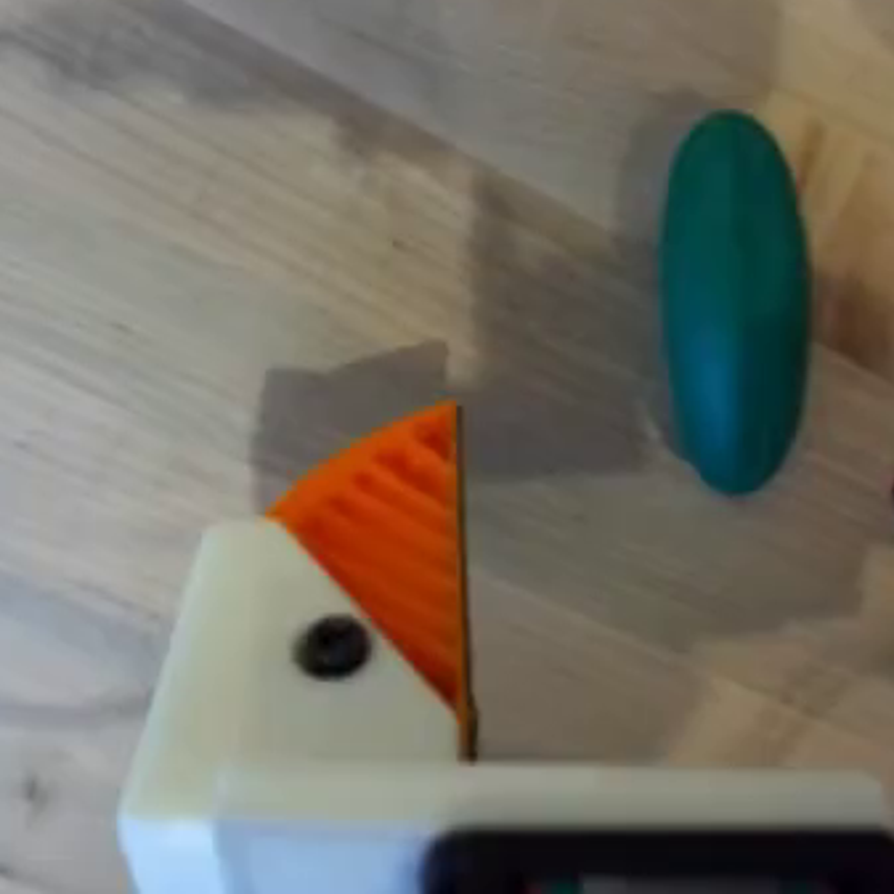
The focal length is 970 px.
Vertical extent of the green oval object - 30 millimeters
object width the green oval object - 31 millimeters
